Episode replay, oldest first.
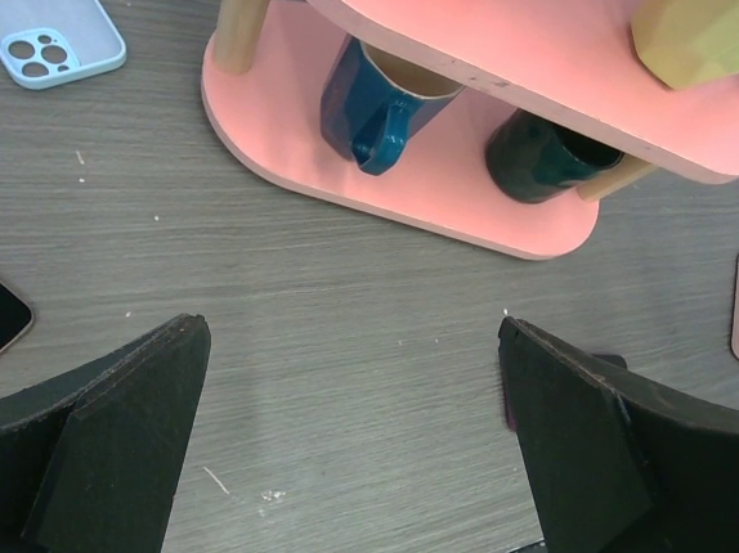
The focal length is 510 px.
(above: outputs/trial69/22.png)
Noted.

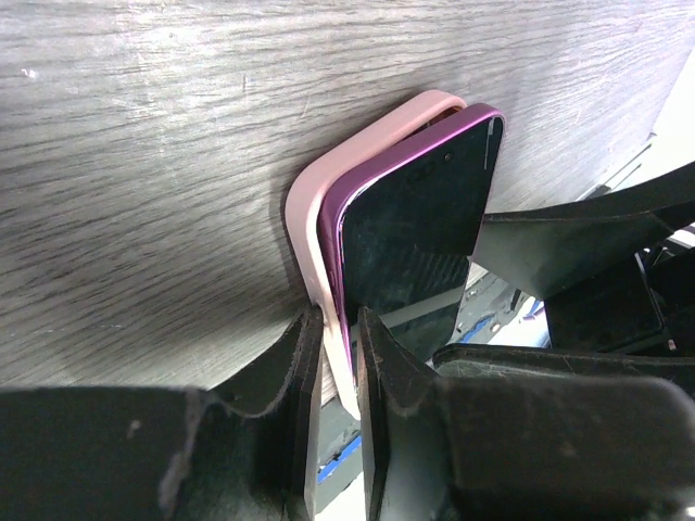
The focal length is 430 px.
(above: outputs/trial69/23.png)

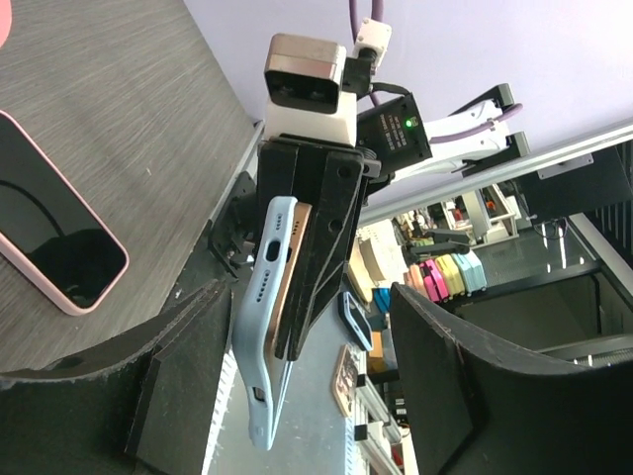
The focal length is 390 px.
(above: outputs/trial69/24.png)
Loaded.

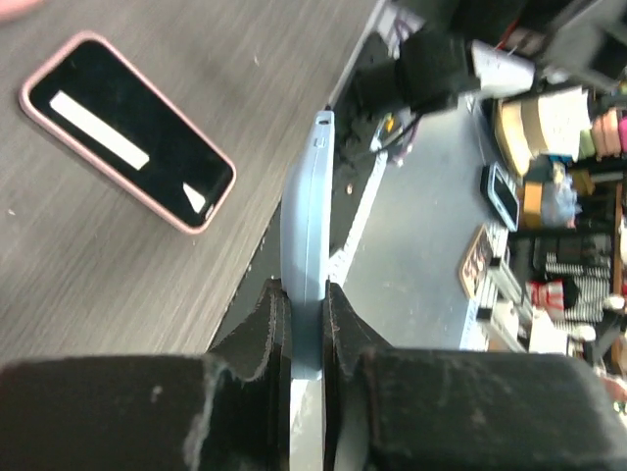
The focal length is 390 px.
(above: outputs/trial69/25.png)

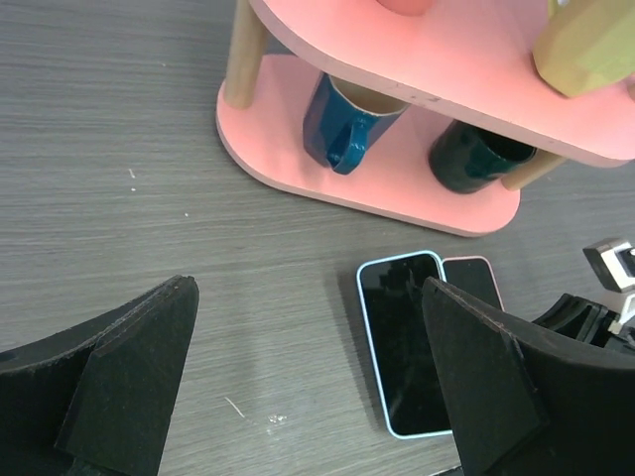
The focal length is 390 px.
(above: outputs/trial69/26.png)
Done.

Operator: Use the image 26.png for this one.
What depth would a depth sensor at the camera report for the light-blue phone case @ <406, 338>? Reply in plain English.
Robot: The depth is 39.9 cm.
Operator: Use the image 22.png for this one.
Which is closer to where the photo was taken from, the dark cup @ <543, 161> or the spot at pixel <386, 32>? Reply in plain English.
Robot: The spot at pixel <386, 32>, I think.
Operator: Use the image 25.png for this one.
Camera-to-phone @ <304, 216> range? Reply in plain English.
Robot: Roughly 11.3 cm from the viewpoint.
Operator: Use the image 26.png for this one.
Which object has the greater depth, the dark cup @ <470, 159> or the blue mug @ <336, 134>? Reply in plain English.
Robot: The dark cup, it's more distant.
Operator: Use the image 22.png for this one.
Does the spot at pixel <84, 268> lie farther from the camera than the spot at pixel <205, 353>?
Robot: Yes.
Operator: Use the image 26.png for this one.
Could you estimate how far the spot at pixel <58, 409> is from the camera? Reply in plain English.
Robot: Roughly 6.9 cm from the viewpoint.
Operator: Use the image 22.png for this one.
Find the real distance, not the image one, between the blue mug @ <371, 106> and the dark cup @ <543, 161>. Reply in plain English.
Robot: Roughly 16.4 cm in a straight line.
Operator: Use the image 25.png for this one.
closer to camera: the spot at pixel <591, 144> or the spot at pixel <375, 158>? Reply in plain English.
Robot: I'd say the spot at pixel <375, 158>.
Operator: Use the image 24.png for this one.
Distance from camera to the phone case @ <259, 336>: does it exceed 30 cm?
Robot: No.
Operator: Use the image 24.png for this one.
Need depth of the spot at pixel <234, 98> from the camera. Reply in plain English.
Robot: Estimated at 71.1 cm.
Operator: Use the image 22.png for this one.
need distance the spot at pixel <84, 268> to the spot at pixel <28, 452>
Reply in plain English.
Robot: Straight line: 30.2 cm.
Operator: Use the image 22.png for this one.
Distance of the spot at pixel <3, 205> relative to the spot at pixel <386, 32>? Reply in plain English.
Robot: Best guess: 27.1 cm.
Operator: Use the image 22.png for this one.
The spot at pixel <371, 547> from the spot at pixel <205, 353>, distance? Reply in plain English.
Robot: Approximately 27.2 cm.
